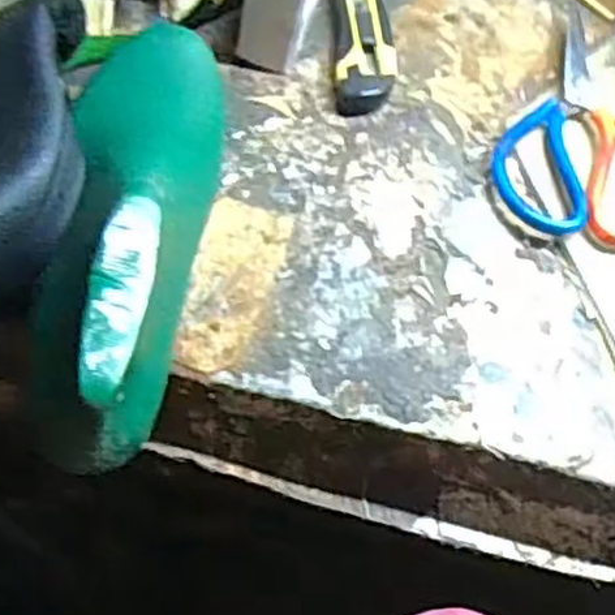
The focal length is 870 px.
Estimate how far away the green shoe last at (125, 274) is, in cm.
45.2
